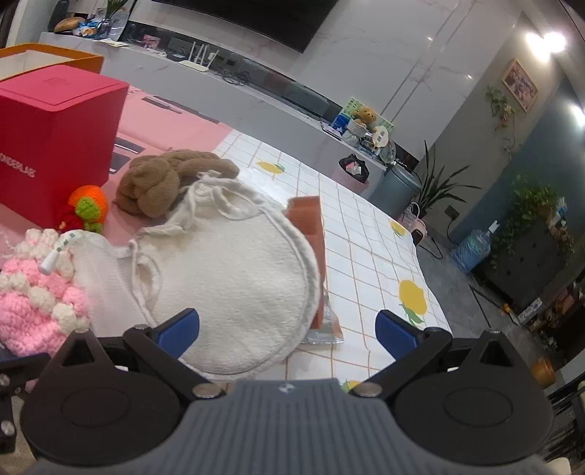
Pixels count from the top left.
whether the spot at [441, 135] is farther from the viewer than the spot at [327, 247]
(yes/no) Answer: Yes.
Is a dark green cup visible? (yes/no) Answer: No.
